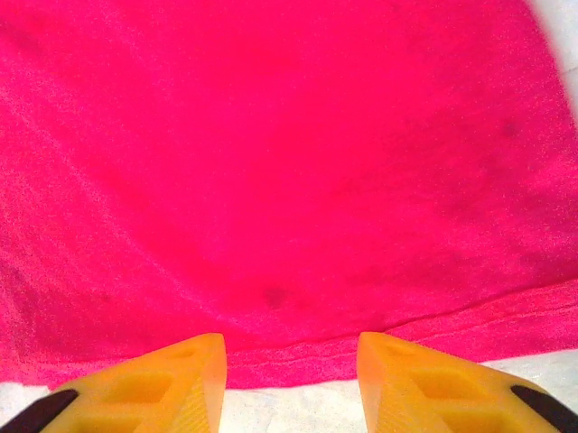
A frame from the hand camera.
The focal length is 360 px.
**Give me the depth of pixel (71, 70).**
17.0 centimetres

**Depth reading at pixel (128, 132)?**
16.7 centimetres

**how far away is pixel (533, 41) from the camera in this shot**
10.1 centimetres

**Looking at this photo, what's the depth of pixel (303, 360)?**
16.1 centimetres

**How much further away from here is pixel (186, 50) than pixel (488, 175)?**
3.0 centimetres

**Distance of pixel (463, 98) from the lens?**
11.1 centimetres

**How far is pixel (533, 41) from pixel (463, 98)?**
2.2 centimetres

